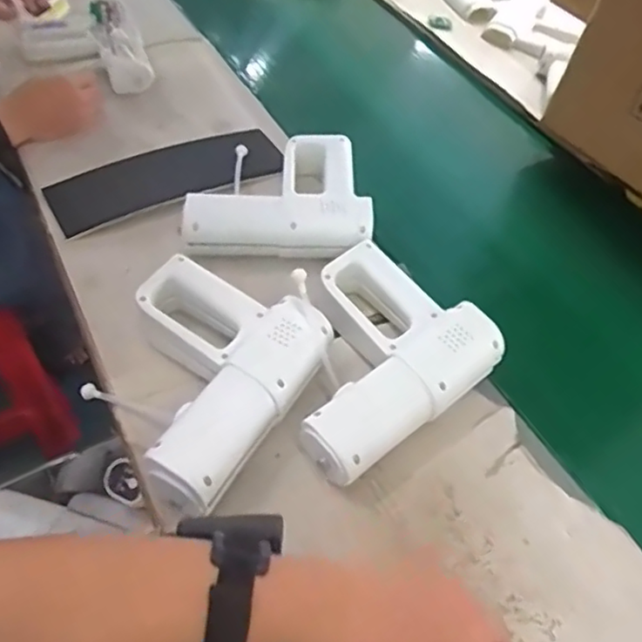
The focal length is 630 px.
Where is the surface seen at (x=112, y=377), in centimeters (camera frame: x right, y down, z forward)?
(-20.2, 5.5, 60.1)

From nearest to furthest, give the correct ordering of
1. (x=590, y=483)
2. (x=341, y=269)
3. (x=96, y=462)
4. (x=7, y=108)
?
1. (x=341, y=269)
2. (x=7, y=108)
3. (x=96, y=462)
4. (x=590, y=483)

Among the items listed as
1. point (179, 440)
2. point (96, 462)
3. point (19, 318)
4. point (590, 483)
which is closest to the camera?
point (179, 440)

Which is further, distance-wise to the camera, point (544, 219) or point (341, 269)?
point (544, 219)

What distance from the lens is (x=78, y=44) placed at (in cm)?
95.1

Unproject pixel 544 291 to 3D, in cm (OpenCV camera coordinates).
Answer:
(44.7, -6.0, 127.6)

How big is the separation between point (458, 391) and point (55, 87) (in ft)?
2.162

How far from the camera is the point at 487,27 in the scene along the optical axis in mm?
1185

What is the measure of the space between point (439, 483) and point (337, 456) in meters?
0.100

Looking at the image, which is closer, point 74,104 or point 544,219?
point 74,104

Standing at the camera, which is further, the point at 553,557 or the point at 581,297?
the point at 581,297

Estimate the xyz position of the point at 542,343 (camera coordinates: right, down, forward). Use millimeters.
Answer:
(445, 45, 1283)

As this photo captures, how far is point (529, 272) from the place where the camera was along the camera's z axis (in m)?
1.311

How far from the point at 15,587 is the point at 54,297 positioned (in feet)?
2.320

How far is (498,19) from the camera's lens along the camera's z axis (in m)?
1.206

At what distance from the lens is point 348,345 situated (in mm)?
652

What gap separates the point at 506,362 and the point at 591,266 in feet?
0.897

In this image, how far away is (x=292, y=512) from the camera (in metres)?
0.527

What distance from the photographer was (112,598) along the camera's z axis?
0.349m

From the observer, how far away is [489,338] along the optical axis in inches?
23.21

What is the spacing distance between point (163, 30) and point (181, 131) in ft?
2.193

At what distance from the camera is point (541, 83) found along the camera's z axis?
109.2 centimetres

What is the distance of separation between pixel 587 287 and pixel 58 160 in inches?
36.67
